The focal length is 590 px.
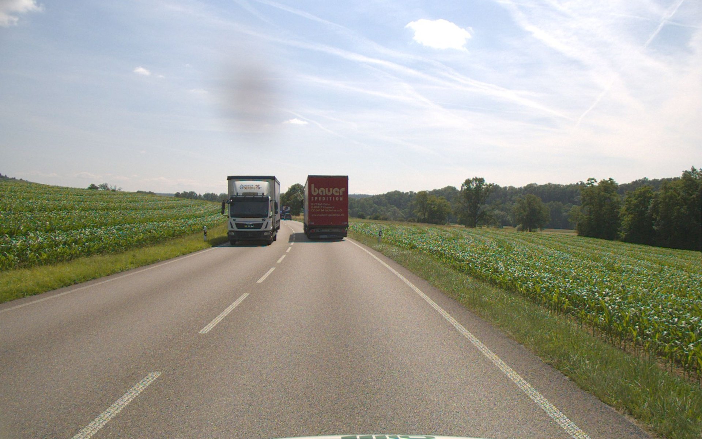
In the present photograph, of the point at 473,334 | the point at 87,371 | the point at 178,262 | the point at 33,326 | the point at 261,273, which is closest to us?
the point at 87,371

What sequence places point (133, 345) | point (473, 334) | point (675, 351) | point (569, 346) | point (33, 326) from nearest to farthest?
point (569, 346)
point (133, 345)
point (473, 334)
point (33, 326)
point (675, 351)

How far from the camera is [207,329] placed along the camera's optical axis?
806cm

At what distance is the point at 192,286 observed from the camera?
12990 mm

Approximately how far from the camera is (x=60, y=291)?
12062 millimetres

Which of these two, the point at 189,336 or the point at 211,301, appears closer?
the point at 189,336

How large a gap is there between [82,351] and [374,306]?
4816 mm

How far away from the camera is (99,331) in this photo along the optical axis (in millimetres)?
7871

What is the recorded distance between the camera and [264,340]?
7.34m

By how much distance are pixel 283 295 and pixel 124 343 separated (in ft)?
14.8

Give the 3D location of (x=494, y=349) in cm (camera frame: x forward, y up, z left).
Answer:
(693, -150, -162)

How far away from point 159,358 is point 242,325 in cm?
199

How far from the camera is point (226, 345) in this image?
7.08 m

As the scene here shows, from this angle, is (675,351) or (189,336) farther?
(675,351)

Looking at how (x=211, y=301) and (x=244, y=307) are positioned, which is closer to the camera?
(x=244, y=307)

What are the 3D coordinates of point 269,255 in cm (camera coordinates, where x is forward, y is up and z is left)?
(2338, -148, 345)

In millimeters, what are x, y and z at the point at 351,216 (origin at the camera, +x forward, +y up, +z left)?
(36727, -49, 351)

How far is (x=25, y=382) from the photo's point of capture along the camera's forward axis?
5471 mm

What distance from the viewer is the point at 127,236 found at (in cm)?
2835

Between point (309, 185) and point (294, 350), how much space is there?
29.8 m

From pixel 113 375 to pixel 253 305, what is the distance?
14.8ft

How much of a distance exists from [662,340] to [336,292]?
5928mm

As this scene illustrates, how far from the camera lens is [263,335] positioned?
25.1ft
